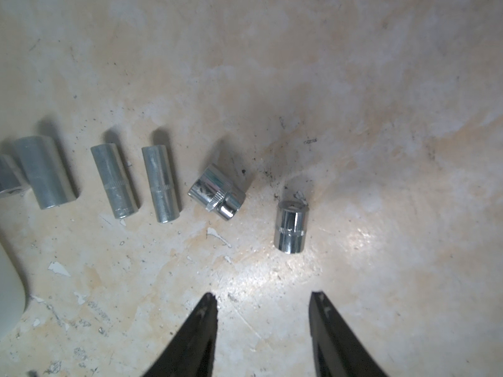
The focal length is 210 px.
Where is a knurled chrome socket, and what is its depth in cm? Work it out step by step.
Location: (215, 191)
Edge pixels: (199, 178), (237, 210)
Apparent span = sqrt((237 - 199)^2 + (210 - 178)^2) = 50 px
Real span ≈ 2.9 cm
Distance from the camera = focal length * real span / apparent span = 210 * 2.9 / 50 = 12.2 cm
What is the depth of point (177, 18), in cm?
13.1
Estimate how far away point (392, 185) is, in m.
0.131
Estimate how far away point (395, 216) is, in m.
0.133
